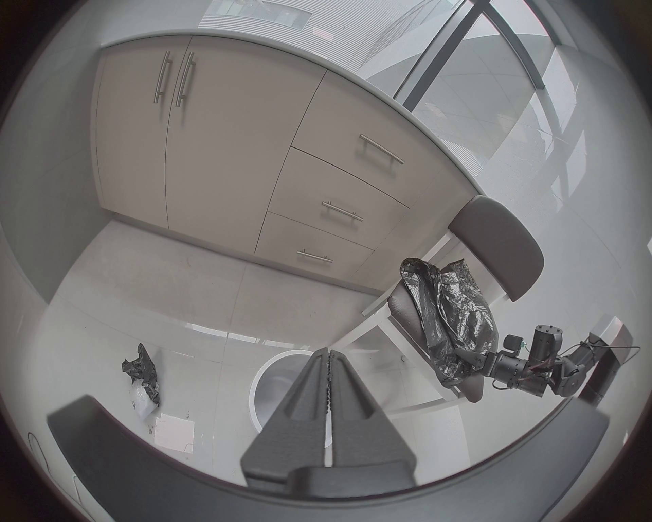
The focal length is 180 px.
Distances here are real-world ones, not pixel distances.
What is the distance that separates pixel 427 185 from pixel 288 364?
698 millimetres

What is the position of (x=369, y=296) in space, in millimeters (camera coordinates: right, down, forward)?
(266, 214, 1040)

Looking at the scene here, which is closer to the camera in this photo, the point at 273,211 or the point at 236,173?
the point at 236,173

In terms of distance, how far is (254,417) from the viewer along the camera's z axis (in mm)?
247

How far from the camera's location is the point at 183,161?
0.392m

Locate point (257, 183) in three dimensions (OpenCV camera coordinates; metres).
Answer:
(-0.205, -0.235, 0.484)

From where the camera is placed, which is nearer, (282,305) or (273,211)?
(273,211)

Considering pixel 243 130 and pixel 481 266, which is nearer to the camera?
pixel 243 130

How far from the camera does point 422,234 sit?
67.7cm

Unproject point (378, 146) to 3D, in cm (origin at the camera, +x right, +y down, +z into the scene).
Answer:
(13.9, -30.5, 40.5)

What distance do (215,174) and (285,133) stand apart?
242 mm

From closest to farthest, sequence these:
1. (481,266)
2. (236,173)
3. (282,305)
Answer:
(236,173) → (282,305) → (481,266)

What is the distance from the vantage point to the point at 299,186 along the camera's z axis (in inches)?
19.85

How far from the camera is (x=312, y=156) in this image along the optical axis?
0.443 metres

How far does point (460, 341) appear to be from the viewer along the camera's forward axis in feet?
1.052

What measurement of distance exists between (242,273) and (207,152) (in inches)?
19.76

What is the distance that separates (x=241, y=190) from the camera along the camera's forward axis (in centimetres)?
49.2

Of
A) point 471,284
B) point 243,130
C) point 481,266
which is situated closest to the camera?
point 243,130

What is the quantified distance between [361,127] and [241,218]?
46.9cm

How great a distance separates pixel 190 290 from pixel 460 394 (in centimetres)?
93.7

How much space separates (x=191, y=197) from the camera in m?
0.479

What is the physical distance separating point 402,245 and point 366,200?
28.4 cm

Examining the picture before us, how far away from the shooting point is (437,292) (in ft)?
1.386
